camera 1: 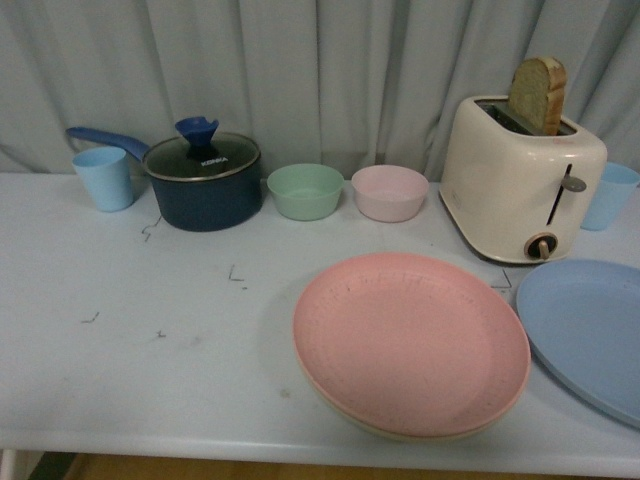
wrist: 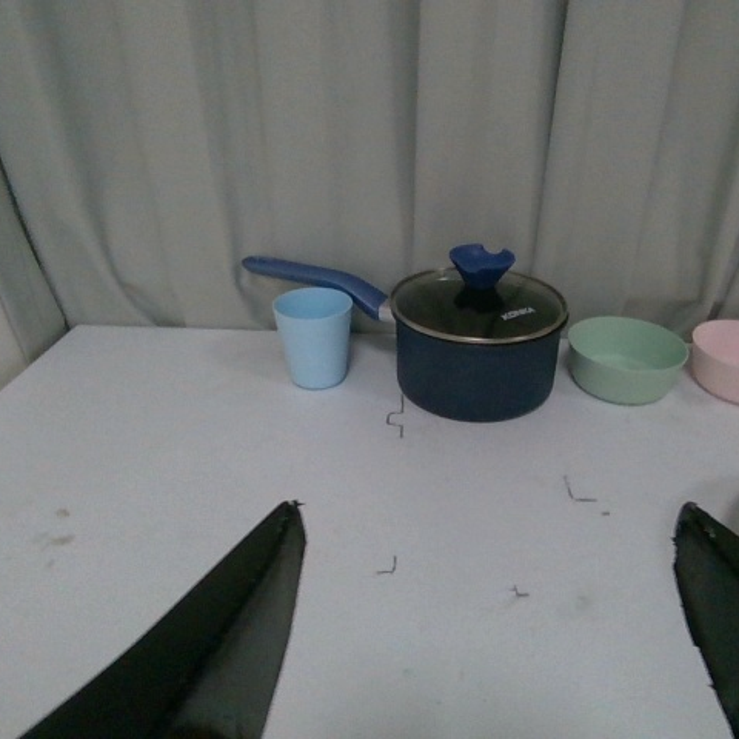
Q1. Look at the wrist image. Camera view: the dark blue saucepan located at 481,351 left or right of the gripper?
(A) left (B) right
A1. B

